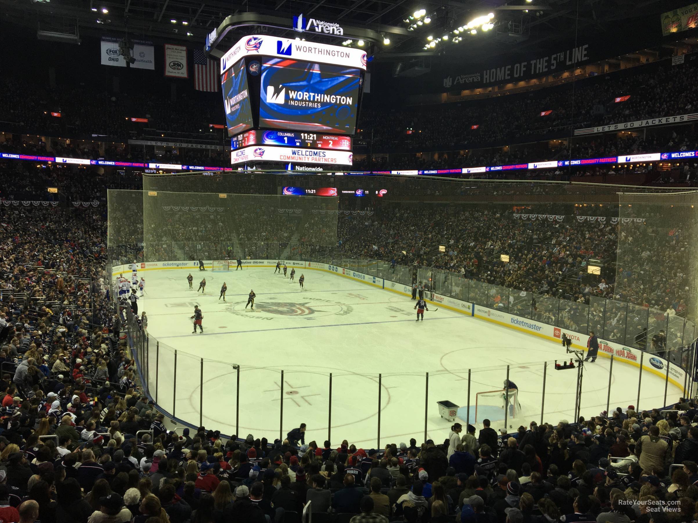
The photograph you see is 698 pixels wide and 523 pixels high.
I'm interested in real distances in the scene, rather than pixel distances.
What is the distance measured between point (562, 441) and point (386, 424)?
5.15 m

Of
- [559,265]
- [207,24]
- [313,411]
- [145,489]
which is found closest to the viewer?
[145,489]

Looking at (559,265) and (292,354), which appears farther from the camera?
(559,265)

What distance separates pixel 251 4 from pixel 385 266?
1812 cm

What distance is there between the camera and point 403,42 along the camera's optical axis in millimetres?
41884

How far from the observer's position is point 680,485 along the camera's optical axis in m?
4.86

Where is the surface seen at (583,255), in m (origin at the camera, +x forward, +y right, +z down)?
(22.93, 10.36, -0.28)

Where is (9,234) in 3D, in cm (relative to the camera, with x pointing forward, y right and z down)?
(3295, -2163, -170)

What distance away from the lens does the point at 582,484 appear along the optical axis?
530 cm

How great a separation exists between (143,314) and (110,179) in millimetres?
34662

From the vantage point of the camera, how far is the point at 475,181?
1875cm

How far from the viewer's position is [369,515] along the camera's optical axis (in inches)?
176

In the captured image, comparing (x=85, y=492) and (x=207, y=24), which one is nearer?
(x=85, y=492)

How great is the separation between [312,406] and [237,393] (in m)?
2.95

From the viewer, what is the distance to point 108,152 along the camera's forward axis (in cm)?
4802

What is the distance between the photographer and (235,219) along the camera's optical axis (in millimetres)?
32246

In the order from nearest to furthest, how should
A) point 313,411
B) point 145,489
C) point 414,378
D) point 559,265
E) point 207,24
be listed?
point 145,489 < point 313,411 < point 414,378 < point 559,265 < point 207,24

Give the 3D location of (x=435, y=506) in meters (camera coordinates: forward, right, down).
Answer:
(4.53, 0.76, 2.15)

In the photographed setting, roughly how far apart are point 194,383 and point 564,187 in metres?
22.0

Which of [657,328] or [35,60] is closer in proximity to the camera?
[657,328]

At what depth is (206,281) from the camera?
32525 millimetres

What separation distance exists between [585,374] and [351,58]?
567 inches

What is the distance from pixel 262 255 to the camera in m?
35.7
